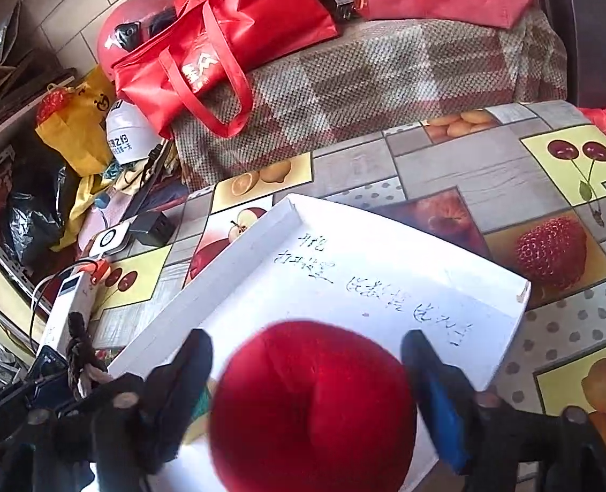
Which is the closer of the two, the spot at pixel <524, 360> or the tray located at <364, 271>?
The spot at pixel <524, 360>
is the spot at pixel <525, 46> nearer to camera compared to the red plush ball located at <310, 420>
No
What is the distance between the camera and the spot at pixel <136, 139>? A rough figure will do.
65 cm
